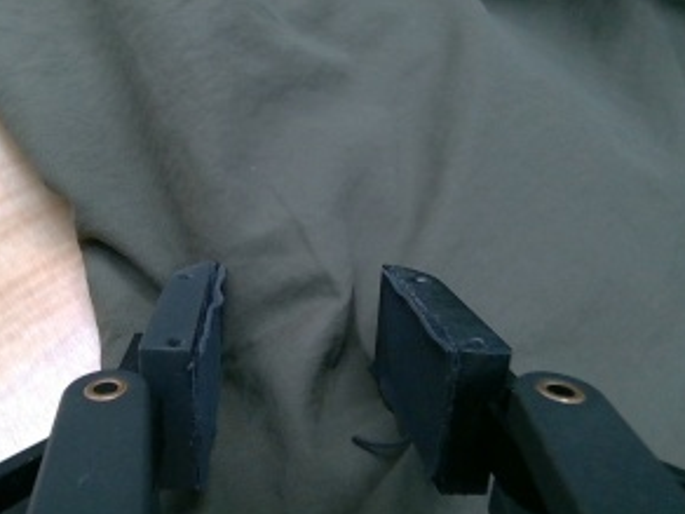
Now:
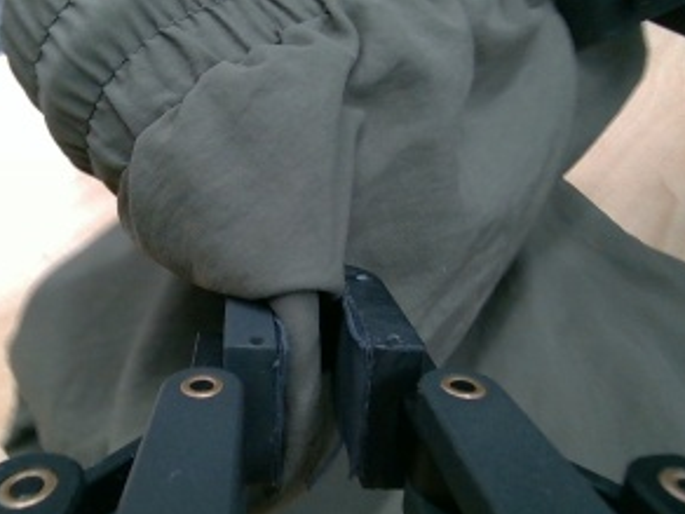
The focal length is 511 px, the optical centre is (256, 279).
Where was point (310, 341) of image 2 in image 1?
moved
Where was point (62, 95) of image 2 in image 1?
moved
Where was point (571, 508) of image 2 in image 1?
on the gripper
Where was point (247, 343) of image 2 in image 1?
on the gripper
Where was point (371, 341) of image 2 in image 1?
on the gripper
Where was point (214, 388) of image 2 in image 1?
on the gripper
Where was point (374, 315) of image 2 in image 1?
on the gripper
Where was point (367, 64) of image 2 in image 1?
out of view
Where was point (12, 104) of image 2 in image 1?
out of view
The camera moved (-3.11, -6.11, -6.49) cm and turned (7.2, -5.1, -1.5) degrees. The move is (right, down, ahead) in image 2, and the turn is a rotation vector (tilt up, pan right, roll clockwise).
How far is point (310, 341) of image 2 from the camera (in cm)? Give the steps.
In image 1: it moved, so can't triangulate
Depth ~ 9.1 cm
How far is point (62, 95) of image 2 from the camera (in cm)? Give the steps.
In image 1: it moved, so can't triangulate
Depth ~ 10.0 cm
